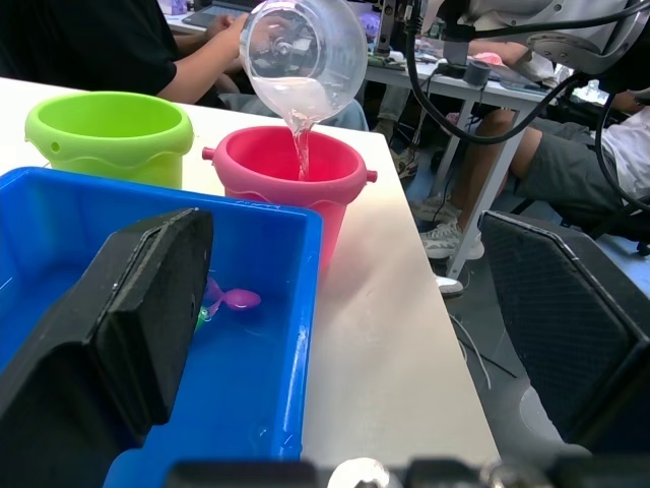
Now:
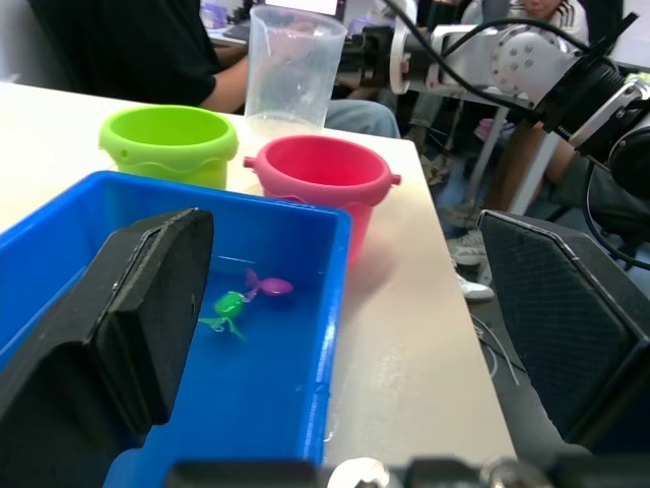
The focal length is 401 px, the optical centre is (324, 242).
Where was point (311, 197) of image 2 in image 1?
[276, 196]
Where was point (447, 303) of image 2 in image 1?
[425, 305]
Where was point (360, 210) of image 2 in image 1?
[331, 210]
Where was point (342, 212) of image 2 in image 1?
[312, 213]
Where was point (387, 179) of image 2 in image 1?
[362, 175]
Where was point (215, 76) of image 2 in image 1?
[175, 63]
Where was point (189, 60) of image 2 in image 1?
[143, 46]
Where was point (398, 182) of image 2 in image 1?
[374, 179]
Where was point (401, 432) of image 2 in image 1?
[384, 461]
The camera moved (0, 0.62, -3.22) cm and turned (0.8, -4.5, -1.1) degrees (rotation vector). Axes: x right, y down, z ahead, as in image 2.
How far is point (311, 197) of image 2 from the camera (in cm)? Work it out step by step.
In image 1: (276, 196)
Lens distortion: small
With the camera's turn undone = (276, 196) rotated by (-0.8, 4.5, 1.1) degrees = (309, 201)
Parallax in y = 201 - 197 = 4 px, too small to triangulate
Depth: about 29.5 cm
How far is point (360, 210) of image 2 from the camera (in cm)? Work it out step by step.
In image 1: (331, 210)
Lens distortion: small
With the camera's turn undone = (331, 210) rotated by (-0.8, 4.5, 1.1) degrees = (363, 216)
Parallax in y = 216 - 210 = 6 px, too small to triangulate
Depth: about 31.2 cm
